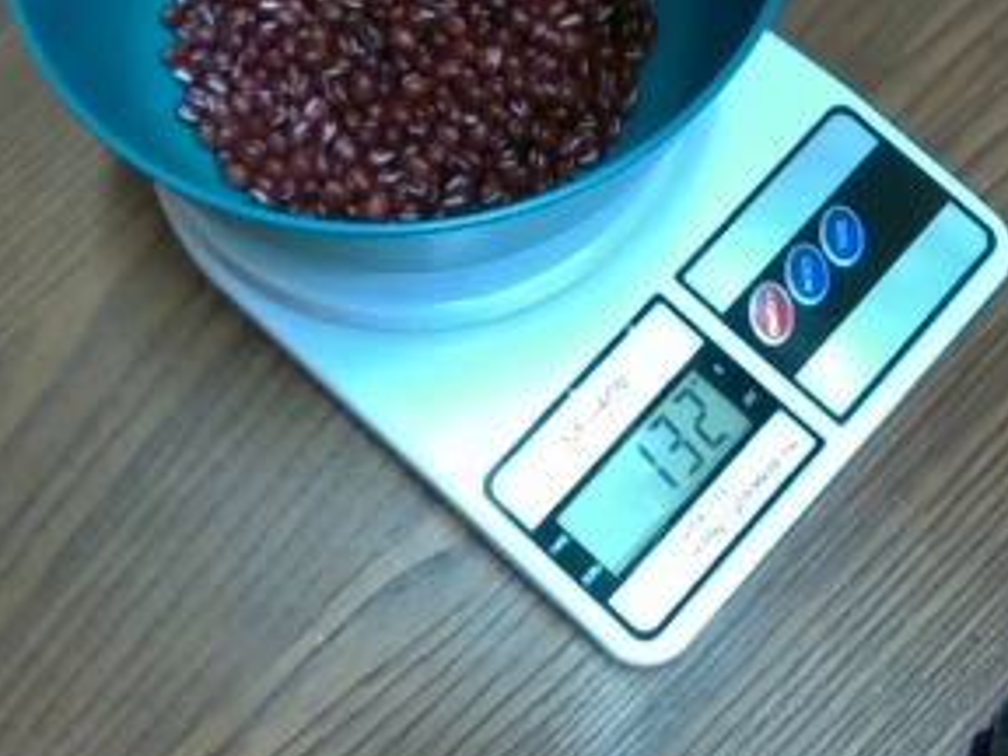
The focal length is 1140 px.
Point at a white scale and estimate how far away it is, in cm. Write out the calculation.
Position in the image: (631, 379)
Endpoints: (396, 450), (777, 39)
Size in pixels = sqrt((777 - 396)^2 + (450 - 39)^2) = 560 px
Physical size: about 15.0 cm
Depth = focal length * physical size / size in pixels = 1140 * 15.0 / 560 = 30.5 cm
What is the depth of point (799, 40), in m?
0.330
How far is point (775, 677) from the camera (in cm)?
27.9
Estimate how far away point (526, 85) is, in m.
0.273
